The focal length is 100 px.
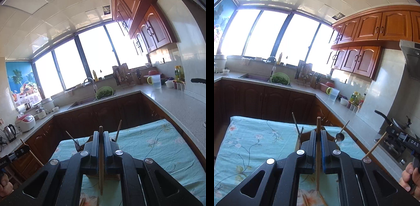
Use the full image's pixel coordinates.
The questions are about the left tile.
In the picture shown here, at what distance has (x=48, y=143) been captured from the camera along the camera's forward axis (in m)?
1.133

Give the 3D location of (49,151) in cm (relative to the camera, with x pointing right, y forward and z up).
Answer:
(-77.0, 113.3, -69.0)

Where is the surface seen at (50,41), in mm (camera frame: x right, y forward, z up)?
(-1101, 1564, 1359)

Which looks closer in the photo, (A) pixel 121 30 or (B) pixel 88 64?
(A) pixel 121 30

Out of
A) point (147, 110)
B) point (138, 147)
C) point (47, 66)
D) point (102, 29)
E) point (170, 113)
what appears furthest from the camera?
point (47, 66)

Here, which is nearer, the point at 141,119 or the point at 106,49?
the point at 141,119

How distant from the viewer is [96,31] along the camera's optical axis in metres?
1.639

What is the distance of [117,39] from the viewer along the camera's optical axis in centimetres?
169.4

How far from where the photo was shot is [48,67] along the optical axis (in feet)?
6.324

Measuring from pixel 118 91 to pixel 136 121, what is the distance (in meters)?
0.551

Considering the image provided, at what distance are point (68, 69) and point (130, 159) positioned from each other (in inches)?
86.42

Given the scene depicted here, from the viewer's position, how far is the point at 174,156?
258 mm

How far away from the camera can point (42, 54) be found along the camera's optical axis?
5.846ft

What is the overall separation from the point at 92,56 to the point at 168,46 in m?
1.448

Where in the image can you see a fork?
[76, 145]

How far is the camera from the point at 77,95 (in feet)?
6.587

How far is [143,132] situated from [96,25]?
6.875ft

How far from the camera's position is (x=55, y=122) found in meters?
1.479

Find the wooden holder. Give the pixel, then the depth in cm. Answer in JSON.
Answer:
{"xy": [92, 176], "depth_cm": 29.6}
